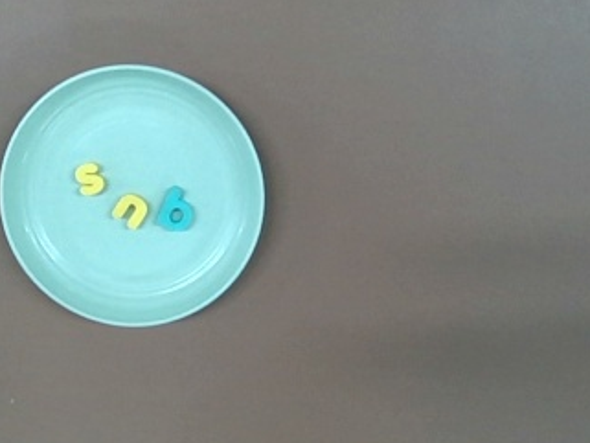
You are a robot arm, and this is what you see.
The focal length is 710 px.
Input: How far off is the spot at pixel <344, 159> from whoever took this picture? Use a full sentence.
Output: The depth of the spot at pixel <344, 159> is 561 mm.
Input: Are the camera and the spot at pixel <460, 175> separated by more than 1000 mm? (yes/no)
Output: no
Input: At what distance from the camera does the spot at pixel <329, 13> appear? Use a full sentence.
Output: From where the picture was taken, the spot at pixel <329, 13> is about 539 mm away.
Input: So how far away from us is the spot at pixel <223, 124> in this picture? Use a full sentence.
Output: The camera's distance to the spot at pixel <223, 124> comes out to 530 mm.
